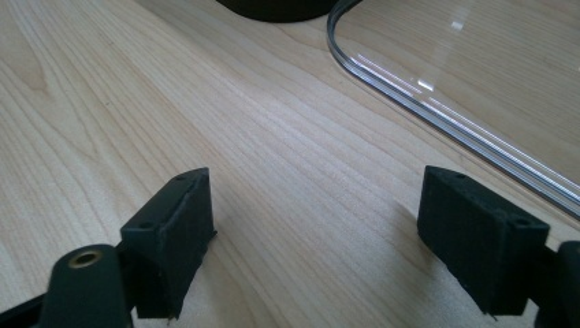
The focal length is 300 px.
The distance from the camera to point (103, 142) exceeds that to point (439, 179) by 4.4 cm.
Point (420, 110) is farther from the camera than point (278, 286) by 3.5 cm.
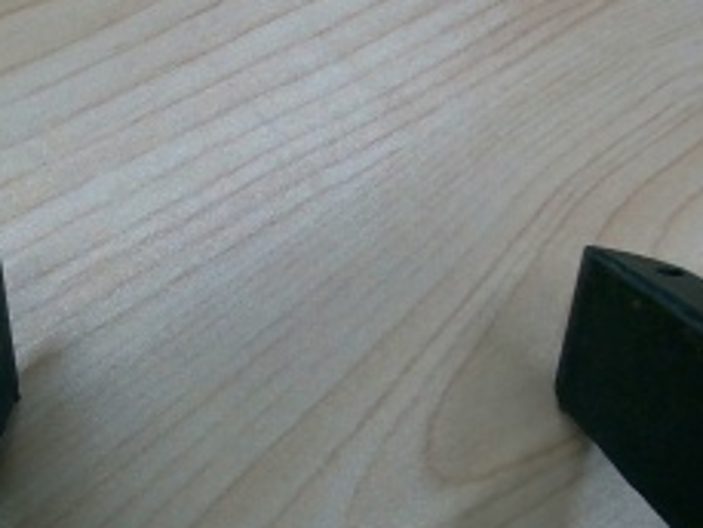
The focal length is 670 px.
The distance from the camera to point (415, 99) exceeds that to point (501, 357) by 2.1 cm.
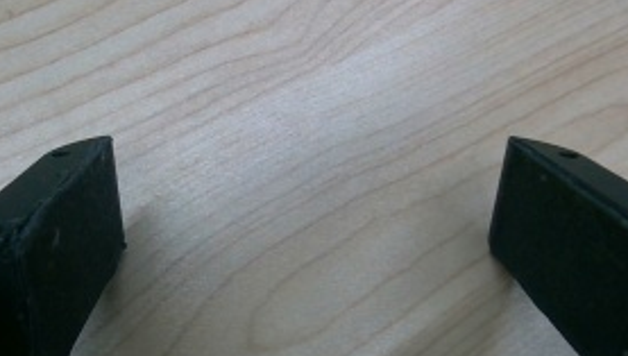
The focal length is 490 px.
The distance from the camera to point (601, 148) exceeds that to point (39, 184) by 5.0 cm.
